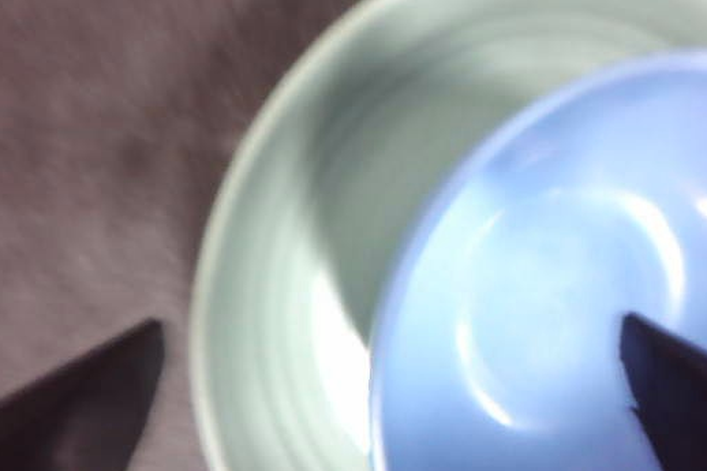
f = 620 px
### The bowl at <590, 265>: still ahead of the fingertips after they advance 3 centimetres in the direction they face?
yep

### The plate at <302, 197>: still ahead of the fingertips after they advance 2 centimetres in the direction they face?
yep

### which direction should the robot hand go, and how much, to face the plate at <302, 197> straight on
left 2.5 centimetres / up 1.2 centimetres

### Is the bowl at <590, 265> further left than the gripper is?
nope

